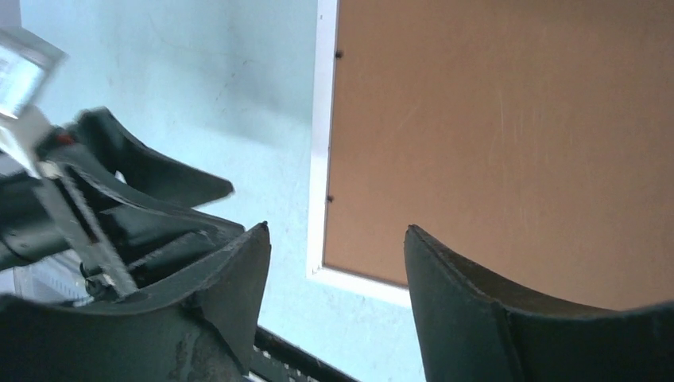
(1) Estimate the distance that separates point (415, 23) and the board near (509, 135). Answer in centimetres.
Solution: 11.4
(2) Depth of point (523, 25) from the viewer (centimetres)?
Solution: 24.3
(3) Which is closer: point (307, 282), point (451, 205)?
Solution: point (451, 205)
(4) Determine the distance from point (307, 282) to point (566, 216). Answer in centimetres.
Solution: 26.2
(5) How much distance lies between point (497, 17) and point (451, 205), point to point (centimetres)?
Solution: 14.6
